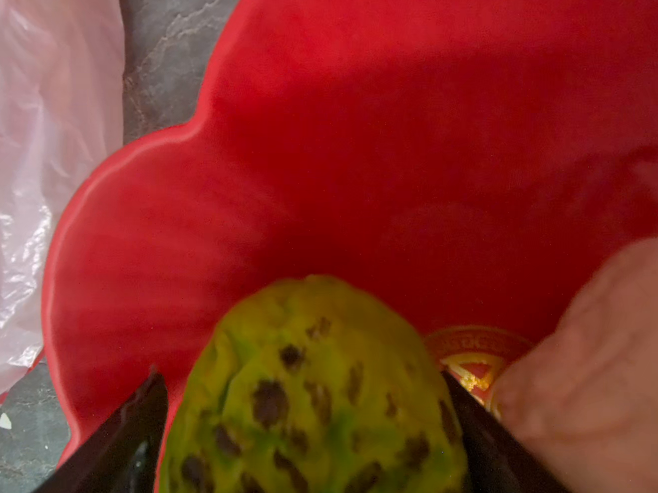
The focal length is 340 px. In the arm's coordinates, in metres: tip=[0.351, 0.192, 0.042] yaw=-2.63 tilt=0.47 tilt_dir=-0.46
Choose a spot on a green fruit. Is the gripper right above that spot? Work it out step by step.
Green fruit: pixel (312, 406)
Going straight down, the gripper lands at: (318, 345)
Error right in the image ≈ 0.013 m
Error up in the image ≈ 0.018 m, after correcting for the viewing angle (in raw pixels, the point is below the landing spot)
Image right, in the arm's axes = (cos(yaw), sin(yaw)) = (cos(-2.63), sin(-2.63)) = (-0.872, -0.490)
Image up, in the arm's axes = (-sin(yaw), cos(yaw)) = (0.490, -0.872)
Move = error right * image right + error up * image up = 0.013 * (-0.872, -0.490) + 0.018 * (0.490, -0.872) = (-0.003, -0.022) m
Target = tip + move = (0.351, 0.192) + (-0.003, -0.022) = (0.348, 0.170) m
Length of the move = sqrt((-0.003)^2 + (-0.022)^2) = 0.022 m
Lined up (within 0.02 m)? 0.022 >= 0.02, so no
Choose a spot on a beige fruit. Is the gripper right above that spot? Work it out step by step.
Beige fruit: pixel (650, 354)
Going straight down, the gripper lands at: (318, 345)
Error right in the image ≈ 0.077 m
Error up in the image ≈ 0.025 m, after correcting for the viewing angle (in raw pixels, the point is below the landing spot)
Image right, in the arm's axes = (cos(yaw), sin(yaw)) = (cos(-2.63), sin(-2.63)) = (-0.872, -0.490)
Image up, in the arm's axes = (-sin(yaw), cos(yaw)) = (0.490, -0.872)
Move = error right * image right + error up * image up = 0.077 * (-0.872, -0.490) + 0.025 * (0.490, -0.872) = (-0.055, -0.060) m
Target = tip + move = (0.351, 0.192) + (-0.055, -0.060) = (0.296, 0.132) m
Length of the move = sqrt((-0.055)^2 + (-0.060)^2) = 0.081 m
Lined up (within 0.02 m)? 0.081 >= 0.02, so no
